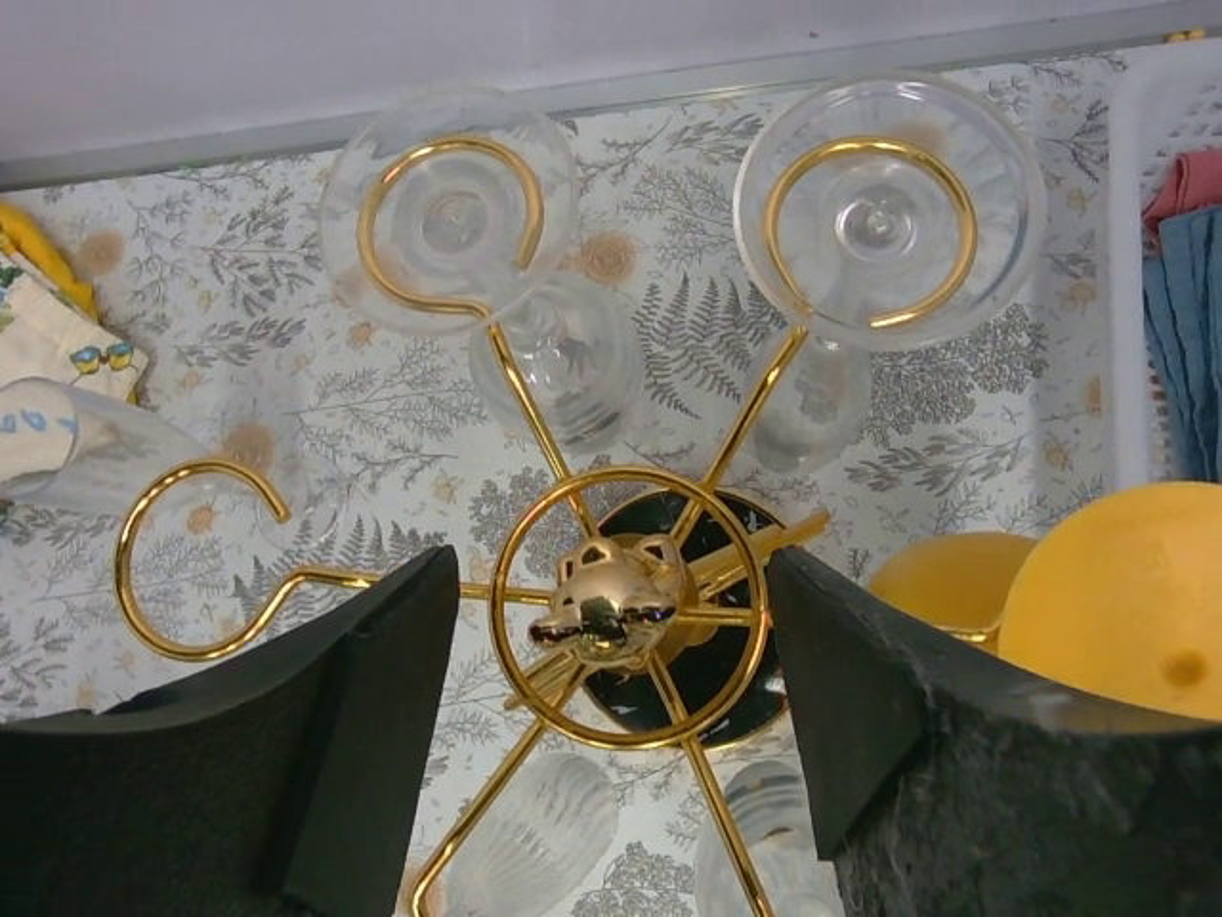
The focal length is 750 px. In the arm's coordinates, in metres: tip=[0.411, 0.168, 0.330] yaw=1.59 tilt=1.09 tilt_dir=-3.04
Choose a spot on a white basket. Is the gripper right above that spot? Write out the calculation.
White basket: pixel (1169, 100)
Where the gripper would land: (614, 560)
Error right in the image ≈ 0.253 m
Error up in the image ≈ 0.254 m
Image right, in the arm's axes = (cos(yaw), sin(yaw)) = (cos(1.59), sin(1.59)) = (-0.019, 1.000)
Image up, in the arm's axes = (-sin(yaw), cos(yaw)) = (-1.000, -0.019)
Move = error right * image right + error up * image up = 0.253 * (-0.019, 1.000) + 0.254 * (-1.000, -0.019) = (-0.259, 0.248) m
New position = tip + move = (0.411, 0.168) + (-0.259, 0.248) = (0.152, 0.416) m
Distance to move = sqrt((-0.259)^2 + 0.248^2) = 0.359 m
Lined up (within 0.02 m)? 0.359 >= 0.02, so no
